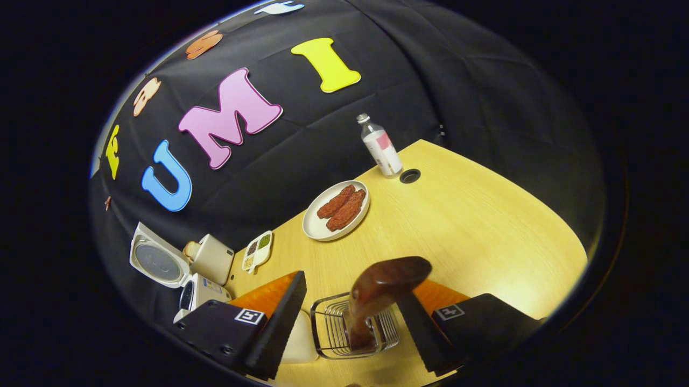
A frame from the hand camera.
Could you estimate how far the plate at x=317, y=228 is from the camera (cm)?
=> That's 43.4 cm.
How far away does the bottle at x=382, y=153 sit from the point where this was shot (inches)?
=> About 15.2 in from the camera.
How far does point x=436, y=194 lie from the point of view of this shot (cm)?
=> Roughly 31.3 cm.
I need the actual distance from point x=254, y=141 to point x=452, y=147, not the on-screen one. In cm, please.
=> I get 84.5 cm.
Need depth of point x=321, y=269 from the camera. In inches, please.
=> That's 13.0 in.
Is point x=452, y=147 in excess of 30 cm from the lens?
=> yes
